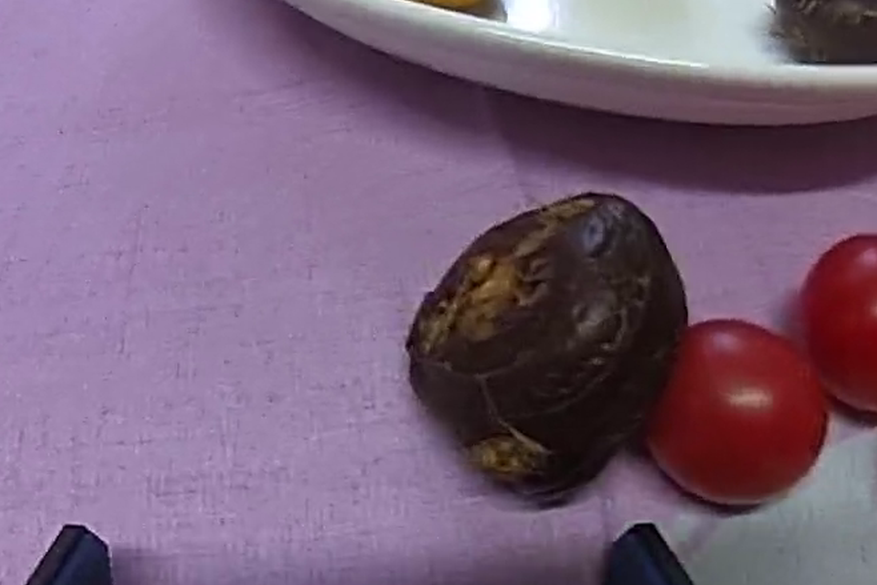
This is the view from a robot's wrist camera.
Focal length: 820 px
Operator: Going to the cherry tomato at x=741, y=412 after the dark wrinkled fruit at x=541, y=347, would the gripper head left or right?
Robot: right
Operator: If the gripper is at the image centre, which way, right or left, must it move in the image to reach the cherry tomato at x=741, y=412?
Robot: right
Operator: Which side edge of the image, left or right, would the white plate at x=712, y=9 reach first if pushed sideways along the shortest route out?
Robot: right
